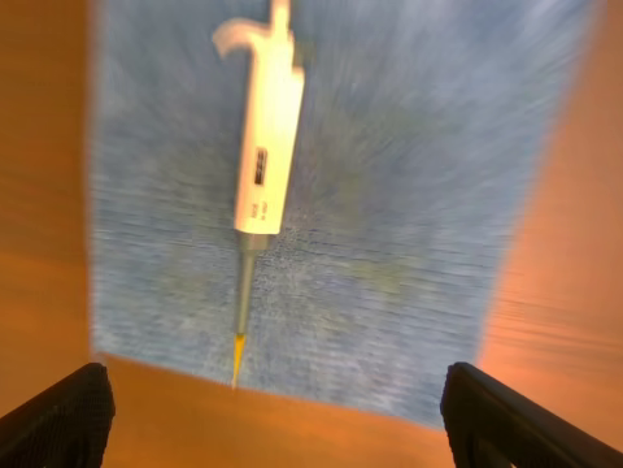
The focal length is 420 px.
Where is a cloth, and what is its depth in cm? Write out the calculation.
Pixel: (418, 195)
Edges: (90, 213), (517, 213)
Span in the image = 517 - 90 = 427 px
True span ≈ 29.5 cm
Depth = focal length * true span / span in the image = 420 * 29.5 / 427 = 29.0 cm
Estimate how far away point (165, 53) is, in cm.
27.5
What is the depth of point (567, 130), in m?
0.254
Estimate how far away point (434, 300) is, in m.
0.291
